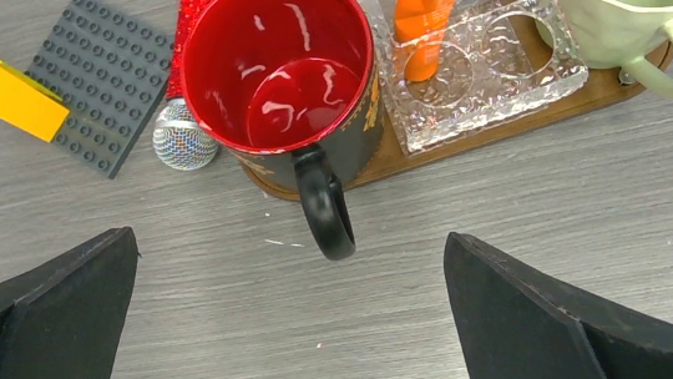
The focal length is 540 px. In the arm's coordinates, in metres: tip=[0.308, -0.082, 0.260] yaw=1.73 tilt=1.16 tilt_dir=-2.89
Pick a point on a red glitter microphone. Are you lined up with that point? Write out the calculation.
Red glitter microphone: at (186, 148)
Where the gripper would land if lowered straight down: (361, 296)
Gap right in the picture ≈ -0.119 m
Gap up in the picture ≈ 0.102 m
Picture right, in the arm's axes = (cos(yaw), sin(yaw)) = (cos(1.73), sin(1.73)) = (-0.159, 0.987)
Picture up, in the arm's axes = (-sin(yaw), cos(yaw)) = (-0.987, -0.159)
Move = gap right · picture right + gap up · picture up = -0.119 · (-0.159, 0.987) + 0.102 · (-0.987, -0.159) = (-0.082, -0.134) m
New position = tip + move = (0.308, -0.082) + (-0.082, -0.134) = (0.226, -0.216) m
Distance to move = √((-0.082)² + (-0.134)²) = 0.157 m
Lined up (within 0.02 m)? 0.157 ≥ 0.02, so no
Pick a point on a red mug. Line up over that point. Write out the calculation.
Red mug: at (277, 61)
Where the gripper would land if lowered straight down: (361, 296)
Gap right in the picture ≈ -0.049 m
Gap up in the picture ≈ 0.157 m
Picture right, in the arm's axes = (cos(yaw), sin(yaw)) = (cos(1.73), sin(1.73)) = (-0.159, 0.987)
Picture up, in the arm's axes = (-sin(yaw), cos(yaw)) = (-0.987, -0.159)
Move = gap right · picture right + gap up · picture up = -0.049 · (-0.159, 0.987) + 0.157 · (-0.987, -0.159) = (-0.147, -0.073) m
New position = tip + move = (0.308, -0.082) + (-0.147, -0.073) = (0.161, -0.155) m
Distance to move = √((-0.147)² + (-0.073)²) = 0.164 m
Lined up already (within 0.02 m)? 0.164 ≥ 0.02, so no
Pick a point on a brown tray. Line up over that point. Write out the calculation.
Brown tray: at (603, 92)
Where the gripper would land if lowered straight down: (361, 296)
Gap right in the picture ≈ 0.166 m
Gap up in the picture ≈ 0.126 m
Picture right, in the arm's axes = (cos(yaw), sin(yaw)) = (cos(1.73), sin(1.73)) = (-0.159, 0.987)
Picture up, in the arm's axes = (-sin(yaw), cos(yaw)) = (-0.987, -0.159)
Move = gap right · picture right + gap up · picture up = 0.166 · (-0.159, 0.987) + 0.126 · (-0.987, -0.159) = (-0.151, 0.144) m
New position = tip + move = (0.308, -0.082) + (-0.151, 0.144) = (0.157, 0.062) m
Distance to move = √((-0.151)² + 0.144²) = 0.209 m
Lined up already (within 0.02 m)? 0.209 ≥ 0.02, so no
